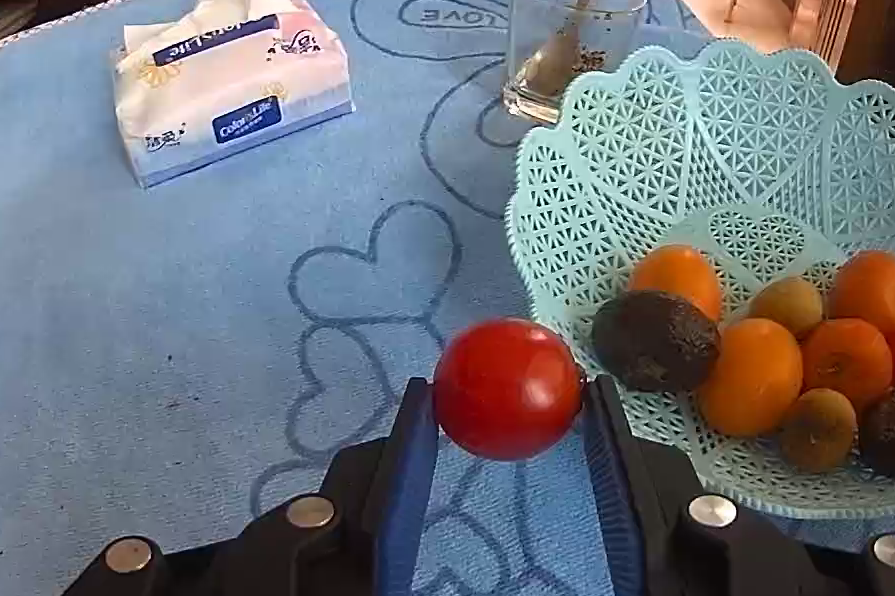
the small red tomato located at (507, 383) grasp width: 2.8 centimeters.
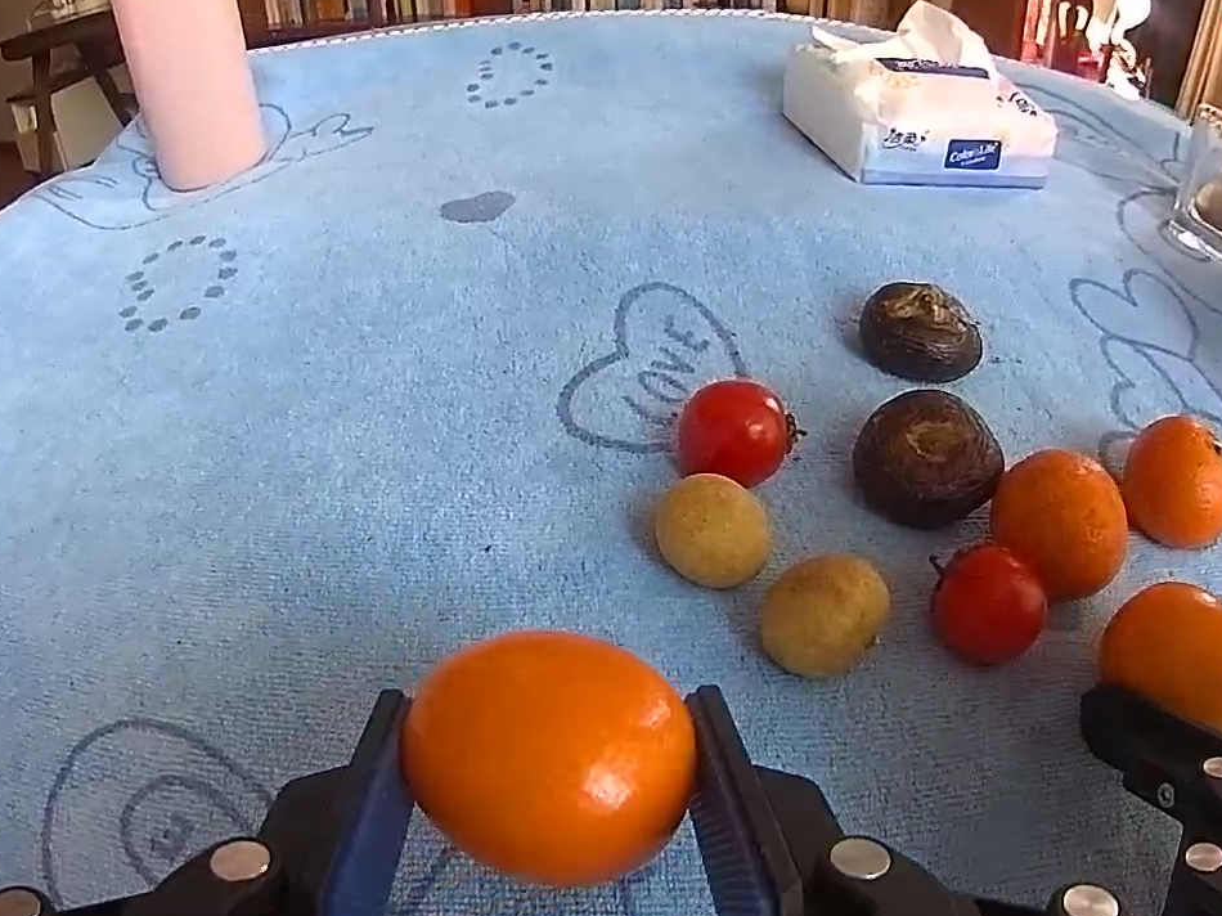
the small yellow fruit located at (710, 525) grasp width: 2.7 centimeters.
